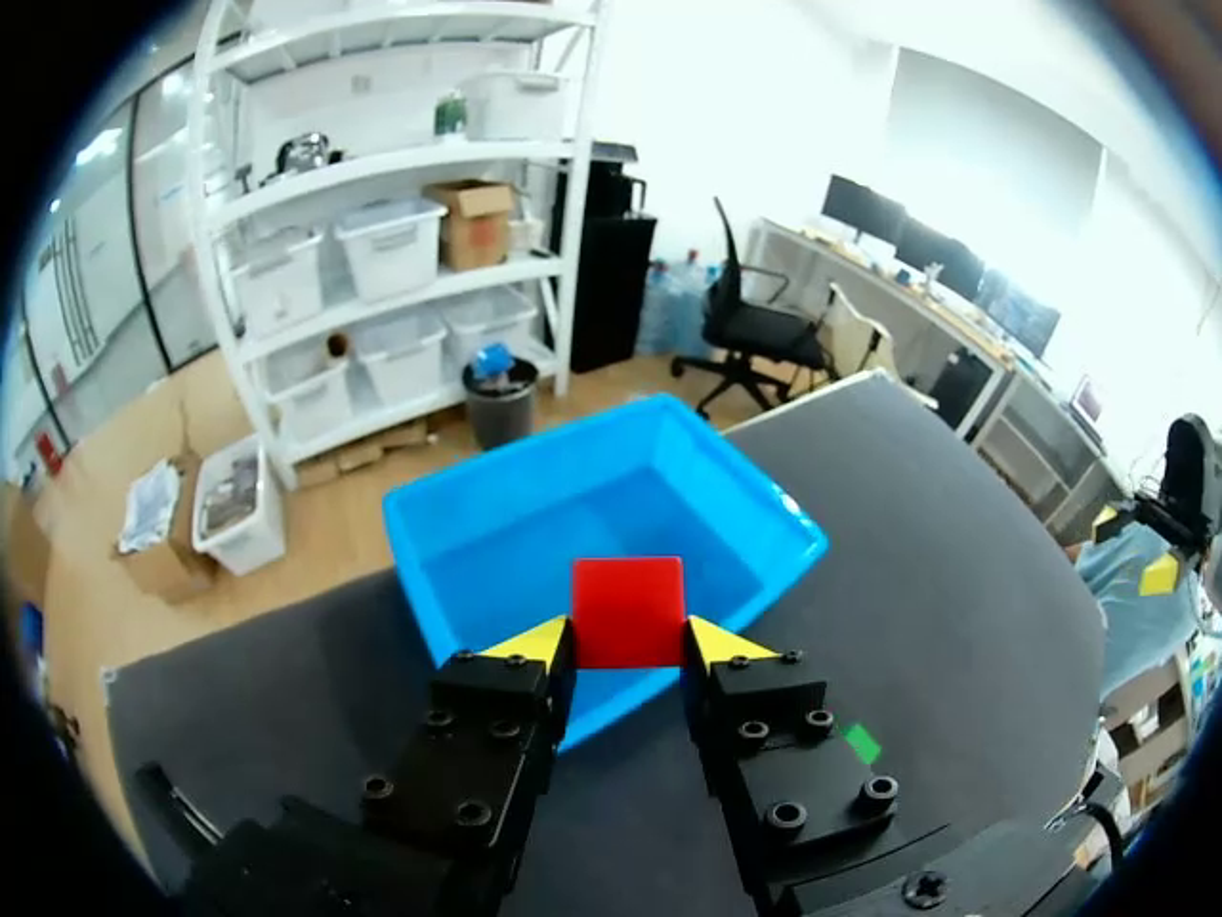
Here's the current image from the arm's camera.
A grasp on the red cube seen at (627,610) requires a jaw opening of about 35mm.
Seen from the camera, the red cube seen at (627,610) lies at a depth of 119mm.
